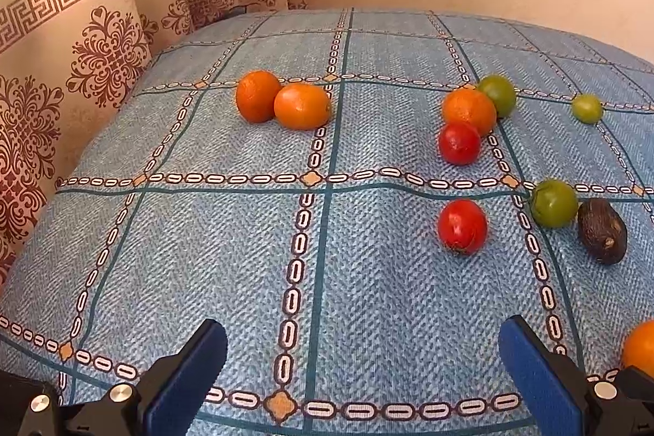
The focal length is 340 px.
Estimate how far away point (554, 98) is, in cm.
28.0
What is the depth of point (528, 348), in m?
0.085
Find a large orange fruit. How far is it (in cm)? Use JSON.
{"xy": [464, 104], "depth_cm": 21.6}
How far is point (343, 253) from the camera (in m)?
0.168
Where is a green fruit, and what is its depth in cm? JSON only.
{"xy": [555, 202], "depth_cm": 16.6}
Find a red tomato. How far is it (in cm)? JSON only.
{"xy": [461, 220], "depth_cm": 16.1}
